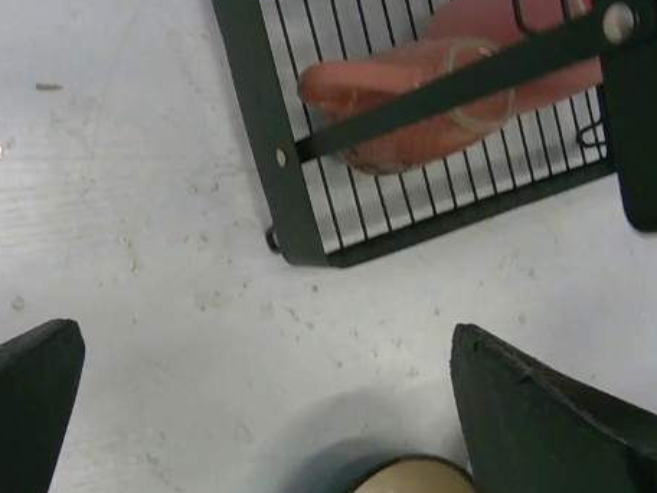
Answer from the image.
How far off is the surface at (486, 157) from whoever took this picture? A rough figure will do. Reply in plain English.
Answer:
Measured from the camera, the surface at (486, 157) is 45 centimeters away.
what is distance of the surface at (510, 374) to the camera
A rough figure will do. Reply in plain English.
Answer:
The z-distance from the camera to the surface at (510, 374) is 11 centimeters.
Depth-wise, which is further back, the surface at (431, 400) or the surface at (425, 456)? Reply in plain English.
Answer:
Checking the surface at (431, 400) against the surface at (425, 456), the farther from the camera turns out to be the surface at (431, 400).
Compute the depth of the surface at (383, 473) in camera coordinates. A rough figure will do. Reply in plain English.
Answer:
The camera is separated from the surface at (383, 473) by 33 centimeters.
